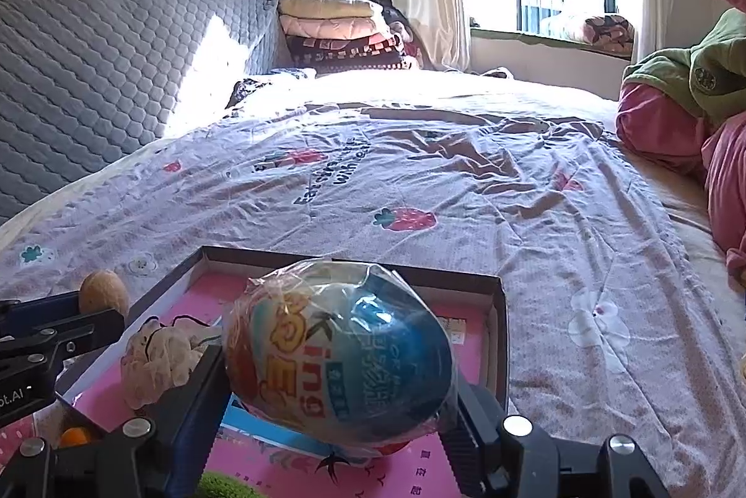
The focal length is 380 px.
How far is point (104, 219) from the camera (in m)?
0.526
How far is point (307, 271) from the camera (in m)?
0.105
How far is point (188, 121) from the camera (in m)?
1.109
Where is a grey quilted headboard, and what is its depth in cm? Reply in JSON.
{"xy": [75, 49], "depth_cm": 68.7}
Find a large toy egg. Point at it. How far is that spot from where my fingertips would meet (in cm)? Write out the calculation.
Where the fingertips would meet: at (331, 358), depth ≈ 12.9 cm
Large toy egg: at (333, 349), depth ≈ 8.4 cm
Forward = object depth - fingertip depth = 8.4 - 12.9 = -4.5 cm
Right of the fingertips ≈ 0.0 cm
Down from the fingertips ≈ -1.5 cm
Straight-line distance = √(forward² + right² + down²) = √((-4.5)² + 0.0² + (-1.5)²) = 4.7 cm
